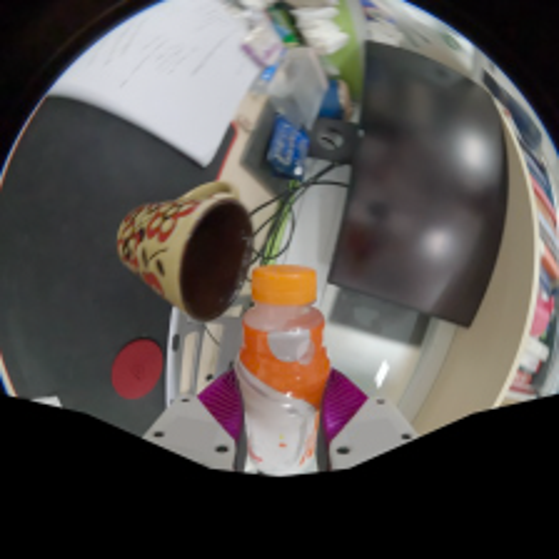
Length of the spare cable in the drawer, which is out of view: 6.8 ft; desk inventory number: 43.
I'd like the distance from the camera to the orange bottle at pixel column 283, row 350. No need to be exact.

The range from the camera to the orange bottle at pixel column 283, row 350 is 0.10m.

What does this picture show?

A gripper with purple finger pads holds a bottle with an orange cap over a cluttered desk, near a patterned mug and a dark monitor.

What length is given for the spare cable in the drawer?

The spare cable's length is given as 6.8 ft.

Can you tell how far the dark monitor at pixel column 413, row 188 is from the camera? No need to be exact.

The depth of the dark monitor at pixel column 413, row 188 is 0.29m.

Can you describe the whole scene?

This is a wide, round view of a desk, with a gripper holding a bottle that has an orange cap. A cream mug with a red pattern and a red disc are on the left, on a dark surface with a white sheet above them. A dark screen is on the right, with cables and assorted small items around the middle and top.

